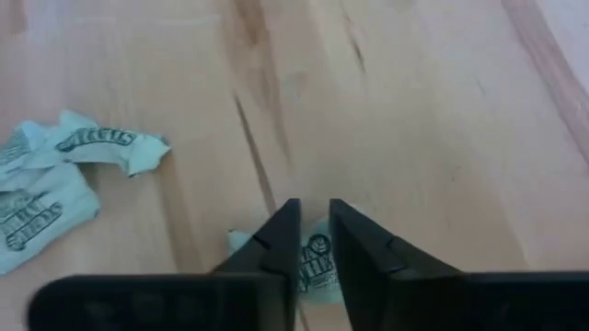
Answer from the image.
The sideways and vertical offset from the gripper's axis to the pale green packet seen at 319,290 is 0 cm left and 3 cm down.
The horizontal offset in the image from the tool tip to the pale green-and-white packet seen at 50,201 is 11 cm left.
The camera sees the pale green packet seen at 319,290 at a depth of 12 cm.
